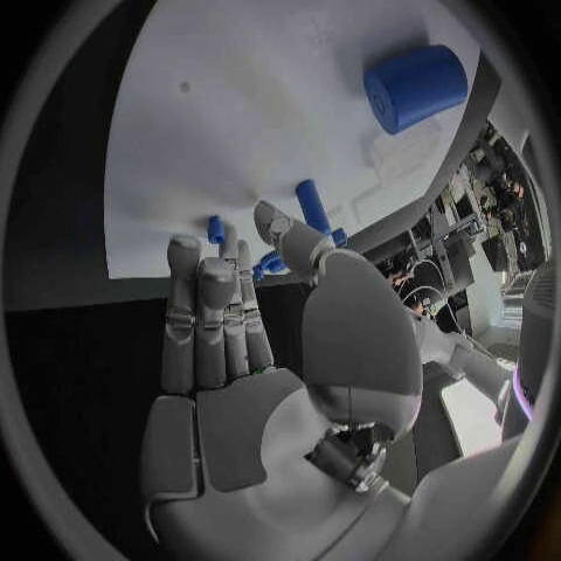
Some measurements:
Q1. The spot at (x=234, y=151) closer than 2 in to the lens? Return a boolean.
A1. false

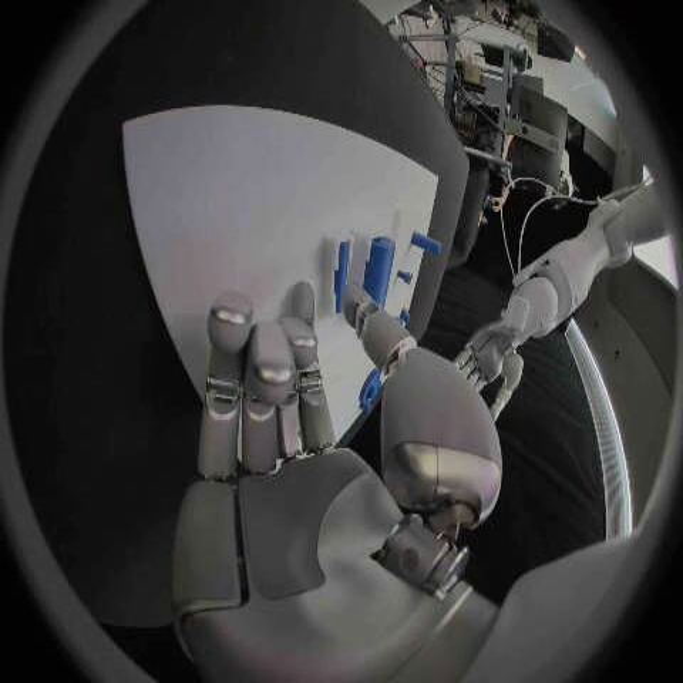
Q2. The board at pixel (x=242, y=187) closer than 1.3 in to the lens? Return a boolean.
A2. false

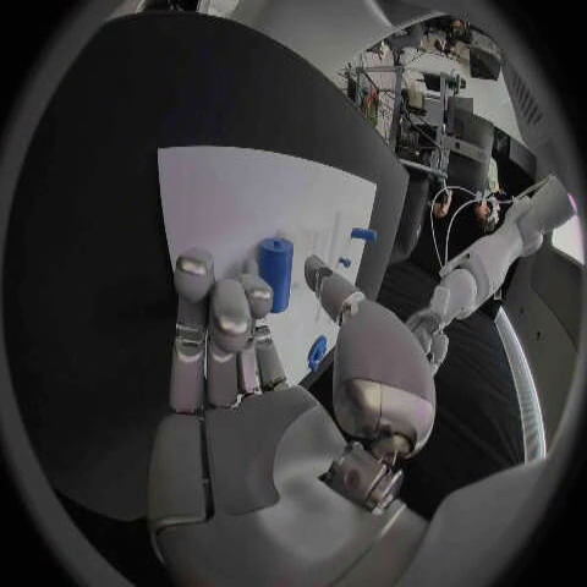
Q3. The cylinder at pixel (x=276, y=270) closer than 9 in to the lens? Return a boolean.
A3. true

